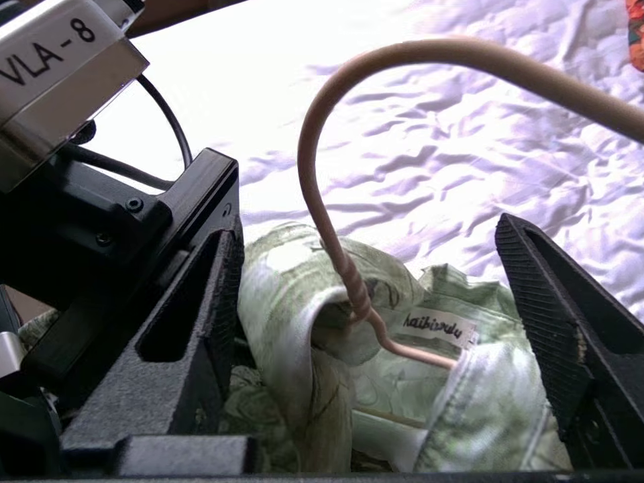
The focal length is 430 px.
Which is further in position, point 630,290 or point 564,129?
point 564,129

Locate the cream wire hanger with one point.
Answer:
(324, 221)

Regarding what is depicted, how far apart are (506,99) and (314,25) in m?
0.332

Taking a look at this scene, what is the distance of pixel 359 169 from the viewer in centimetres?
60.7

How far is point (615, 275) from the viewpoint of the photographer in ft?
1.784

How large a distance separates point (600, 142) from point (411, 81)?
0.989 ft

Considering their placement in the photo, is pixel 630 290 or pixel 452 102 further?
pixel 452 102

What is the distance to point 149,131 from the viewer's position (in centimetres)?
62.5

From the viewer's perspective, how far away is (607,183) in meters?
0.602

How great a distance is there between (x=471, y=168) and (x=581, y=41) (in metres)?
0.336

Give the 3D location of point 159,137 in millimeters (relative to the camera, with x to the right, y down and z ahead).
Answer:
(-231, -148, 622)

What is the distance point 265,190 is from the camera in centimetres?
59.3

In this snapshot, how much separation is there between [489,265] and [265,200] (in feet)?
1.012

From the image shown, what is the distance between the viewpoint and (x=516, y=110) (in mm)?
649

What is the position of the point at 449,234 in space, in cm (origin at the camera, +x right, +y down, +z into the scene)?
(17.2, -0.9, 57.3)

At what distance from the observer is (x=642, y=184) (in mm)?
599

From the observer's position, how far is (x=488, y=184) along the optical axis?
0.601 metres
